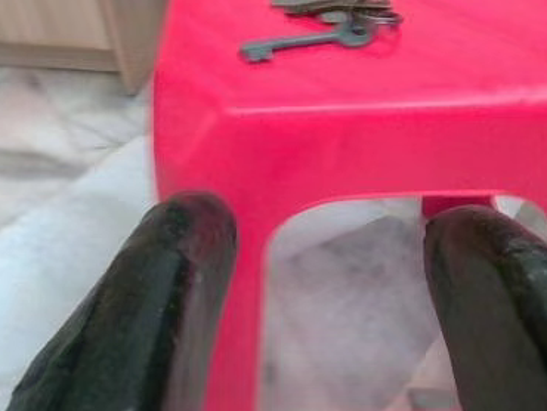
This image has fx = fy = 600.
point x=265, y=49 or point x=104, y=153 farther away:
point x=104, y=153
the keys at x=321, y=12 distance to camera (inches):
11.5
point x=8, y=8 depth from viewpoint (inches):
34.6
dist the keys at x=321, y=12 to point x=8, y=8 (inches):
29.4
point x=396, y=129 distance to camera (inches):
10.0
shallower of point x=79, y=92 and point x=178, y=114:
point x=178, y=114
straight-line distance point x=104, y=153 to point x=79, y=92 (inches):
6.3
